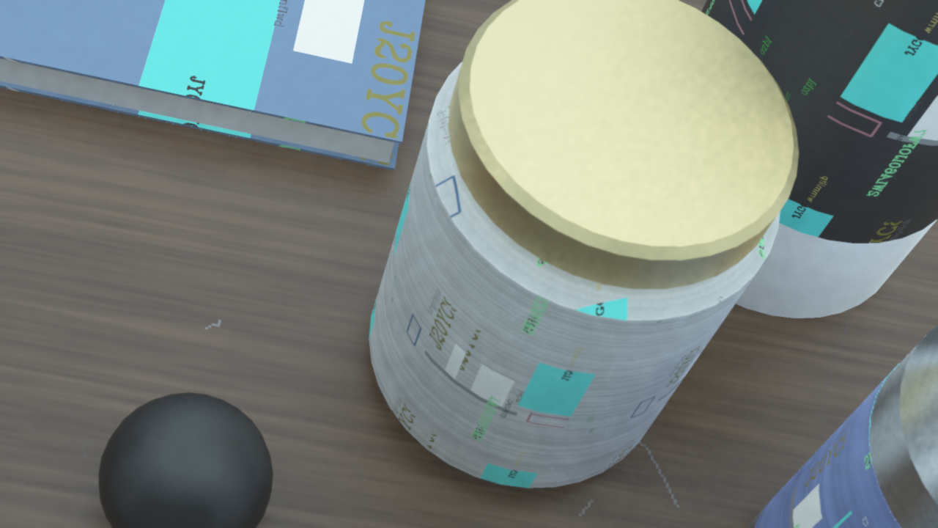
I'm trying to figure out if the jar at (576, 232) or the spot at pixel (243, 378) is closer to the camera. Which?
Options: the spot at pixel (243, 378) | the jar at (576, 232)
Answer:
the jar at (576, 232)
What distance separates the ball at (185, 466) from the camera?
Options: 135.5 cm | 31.1 cm | 282.6 cm | 64.9 cm
Answer:
31.1 cm
Camera distance of the spot at pixel (216, 434)?
Options: 80.1 cm | 50.4 cm | 31.7 cm
Answer:
31.7 cm
What depth does the camera see the spot at pixel (154, 248) at?
Options: 38.6 cm | 76.6 cm
Answer:
38.6 cm
Is the gap between the camera and the spot at pixel (928, 145) smaller than 84 cm?
Options: Yes | No
Answer:
Yes
Check: the spot at pixel (470, 345) nearer than 70 cm to camera?
Options: Yes | No
Answer:
Yes
